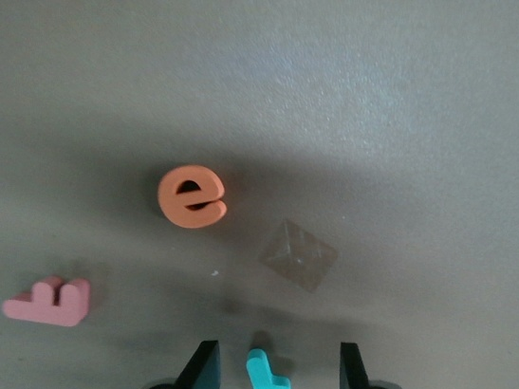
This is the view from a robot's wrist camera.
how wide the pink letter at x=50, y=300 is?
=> 20 mm.
